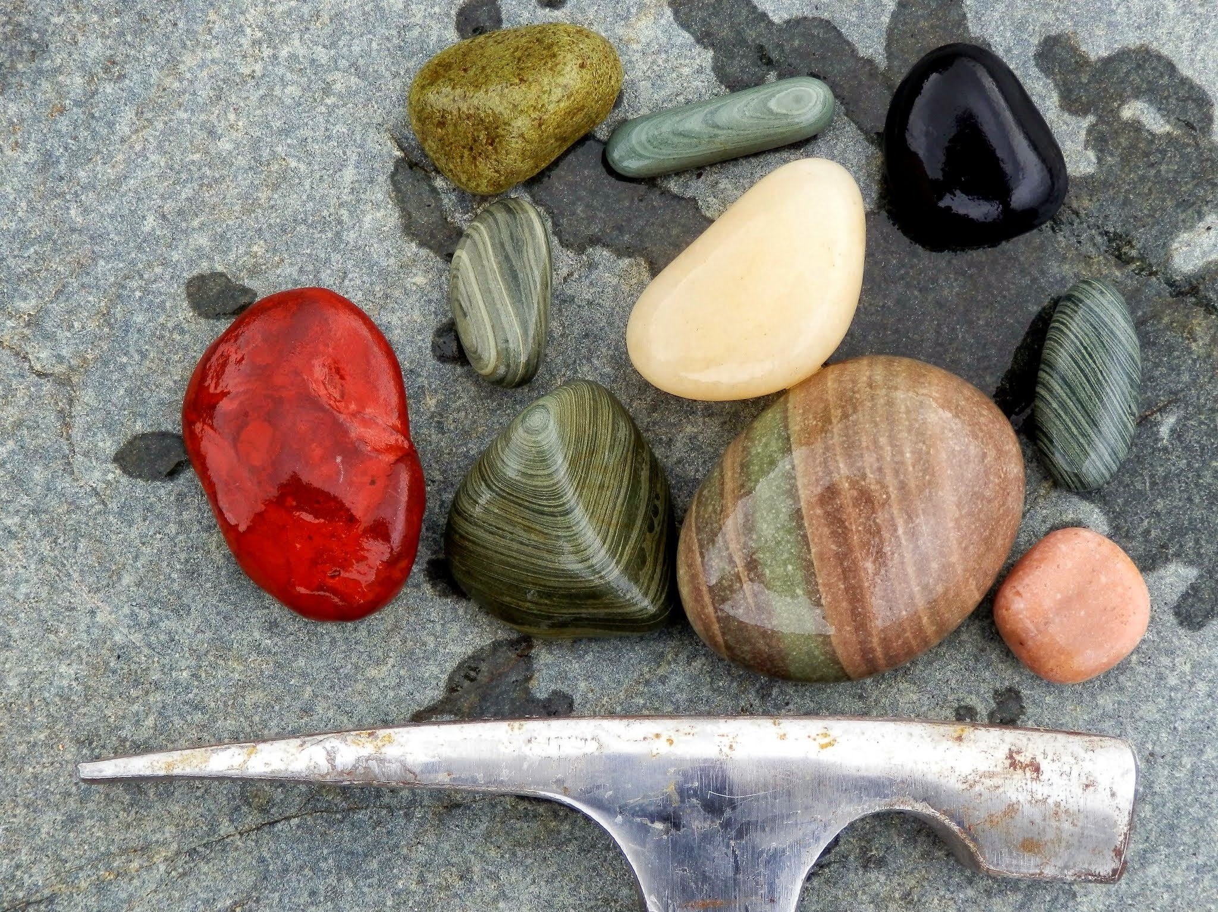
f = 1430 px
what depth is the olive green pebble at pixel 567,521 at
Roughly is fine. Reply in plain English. From the viewpoint of this photo, the olive green pebble at pixel 567,521 is 24 centimetres away.
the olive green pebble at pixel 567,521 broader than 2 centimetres Yes
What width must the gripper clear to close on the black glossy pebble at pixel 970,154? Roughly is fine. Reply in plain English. A grasp on the black glossy pebble at pixel 970,154 requires a jaw opening of about 3 centimetres.
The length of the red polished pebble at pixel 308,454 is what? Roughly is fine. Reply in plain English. The real-world length of the red polished pebble at pixel 308,454 comes to approximately 6 centimetres.
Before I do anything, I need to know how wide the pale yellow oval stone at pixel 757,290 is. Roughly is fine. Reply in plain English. A gripper closing on the pale yellow oval stone at pixel 757,290 needs an opening of about 3 centimetres.
